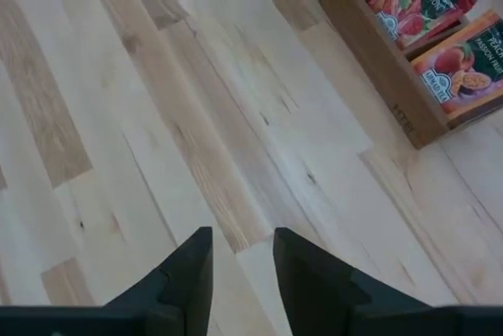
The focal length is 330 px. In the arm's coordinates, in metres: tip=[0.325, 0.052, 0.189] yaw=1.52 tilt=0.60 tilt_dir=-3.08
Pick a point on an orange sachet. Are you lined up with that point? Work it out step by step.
Orange sachet: at (471, 66)
Where the gripper would land if lowered vertically: (240, 253)
Gap right in the picture: about 0.197 m
Gap up in the picture: about 0.153 m
Picture right, in the arm's axes = (cos(yaw), sin(yaw)) = (cos(1.52), sin(1.52)) = (0.051, 0.999)
Picture up, in the arm's axes = (-sin(yaw), cos(yaw)) = (-0.999, 0.051)
Move = gap right * picture right + gap up * picture up = 0.197 * (0.051, 0.999) + 0.153 * (-0.999, 0.051) = (-0.143, 0.205) m
Goal = tip + move = (0.325, 0.052) + (-0.143, 0.205) = (0.182, 0.257) m
Length of the move = sqrt((-0.143)^2 + 0.205^2) = 0.250 m
Lined up (within 0.02 m)? 0.250 >= 0.02, so no
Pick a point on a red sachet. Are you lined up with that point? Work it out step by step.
Red sachet: at (413, 15)
Where the gripper would land if lowered vertically: (240, 253)
Gap right in the picture: about 0.162 m
Gap up in the picture: about 0.214 m
Picture right, in the arm's axes = (cos(yaw), sin(yaw)) = (cos(1.52), sin(1.52)) = (0.051, 0.999)
Picture up, in the arm's axes = (-sin(yaw), cos(yaw)) = (-0.999, 0.051)
Move = gap right * picture right + gap up * picture up = 0.162 * (0.051, 0.999) + 0.214 * (-0.999, 0.051) = (-0.206, 0.173) m
Goal = tip + move = (0.325, 0.052) + (-0.206, 0.173) = (0.119, 0.225) m
Length of the move = sqrt((-0.206)^2 + 0.173^2) = 0.269 m
Lined up (within 0.02 m)? 0.269 >= 0.02, so no
